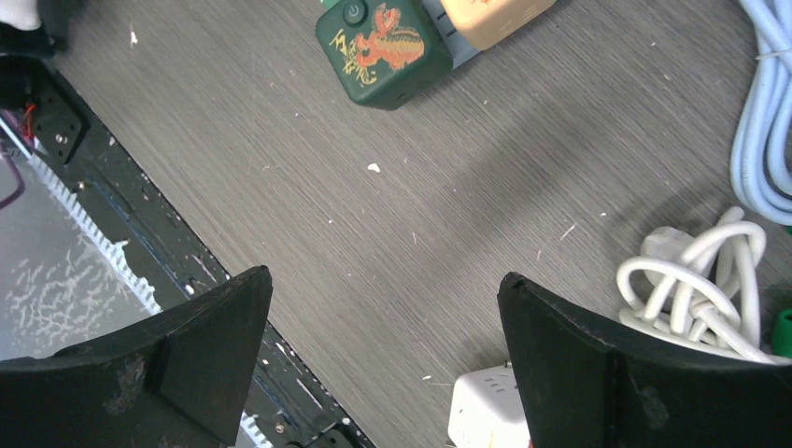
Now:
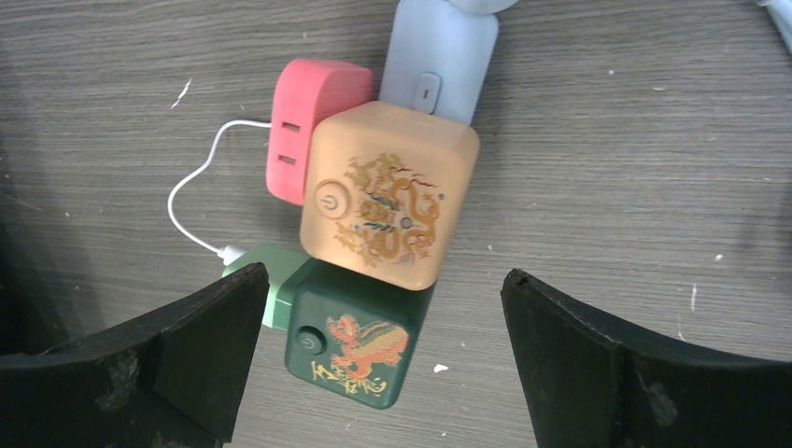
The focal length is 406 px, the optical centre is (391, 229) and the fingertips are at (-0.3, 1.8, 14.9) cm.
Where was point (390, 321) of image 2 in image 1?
[421, 35]
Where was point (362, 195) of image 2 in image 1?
out of view
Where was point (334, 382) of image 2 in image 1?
[341, 56]
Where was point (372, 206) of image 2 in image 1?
out of view
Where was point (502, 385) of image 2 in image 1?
[403, 210]
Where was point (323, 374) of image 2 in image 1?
[339, 44]
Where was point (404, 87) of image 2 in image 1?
out of view
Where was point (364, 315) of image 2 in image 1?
[410, 17]
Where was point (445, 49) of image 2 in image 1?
out of view
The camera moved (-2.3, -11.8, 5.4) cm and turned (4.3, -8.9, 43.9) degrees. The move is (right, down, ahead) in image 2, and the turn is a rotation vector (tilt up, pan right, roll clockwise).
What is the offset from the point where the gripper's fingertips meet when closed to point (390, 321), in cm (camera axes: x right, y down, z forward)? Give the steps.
Same point in image 1: (421, 35)
Lens distortion: small
Without the rotation = (421, 35) rotated by (-4.3, 8.9, -43.9) degrees = (349, 79)
Parallax in y = 79 - 321 = -242 px
Pixels from centre = 79 - 229 = -150 px
Depth = (focal length · move down - pixels from centre · move ahead) / parallax = (406 · (-11.8) - (-150) · 5.4) / (-242) = (-4790.8 - (-810)) / (-242) = -3980.8 / (-242) = 16.4 cm
Right of the camera = (x - centre x) · depth / focal length = (390 - 391) · 16.4 / 406 = 0.0 cm
Down from the camera = (y - centre y) · depth / focal length = (321 - 229) · 16.4 / 406 = 3.7 cm
Offset = (right, down, depth) - fingertips = (0.0, 3.7, 16.4) - (-0.3, 1.8, 14.9) = (0.3, 1.9, 1.5) cm
Between the fingers? no
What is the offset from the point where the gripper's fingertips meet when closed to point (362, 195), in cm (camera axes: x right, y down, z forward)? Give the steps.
Same point in image 1: out of view, so can't triangulate
Depth by eye ≈ 14.2 cm
Right of the camera = (x - centre x) · depth / focal length = (362 - 391) · 14.2 / 406 = -1.0 cm
Down from the camera = (y - centre y) · depth / focal length = (195 - 229) · 14.2 / 406 = -1.2 cm
Offset = (right, down, depth) - fingertips = (-1.0, -1.2, 14.2) - (-0.3, 1.8, 14.9) = (-0.7, -3.0, -0.7) cm
Between the fingers? no
